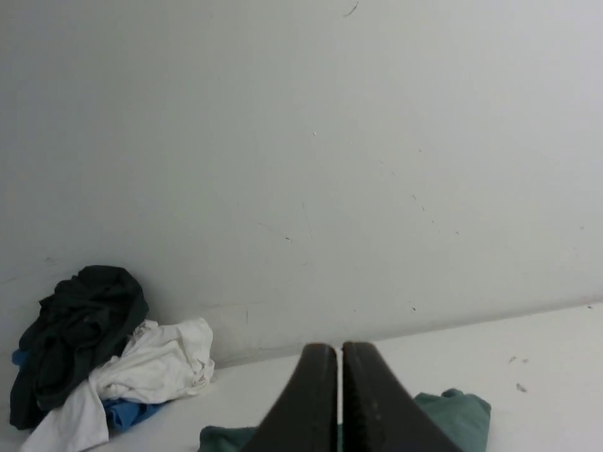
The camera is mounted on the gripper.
Find the real distance, not the image one, between point (x=247, y=164) and point (x=191, y=433).

Just about 372 millimeters.

From this vantage point, how far off is point (x=139, y=40)?

822 millimeters.

Please tell me the depth of point (x=303, y=380) as seen from the camera.

96 millimeters.

From where this photo was taken, how far away is point (x=247, y=164)?

I'd say 827 millimeters.

How much distance lies between point (x=303, y=380) and point (x=139, y=40), point to point?

About 814 millimeters apart.

Depth to point (x=191, y=433), please.

Close to 726 millimeters.

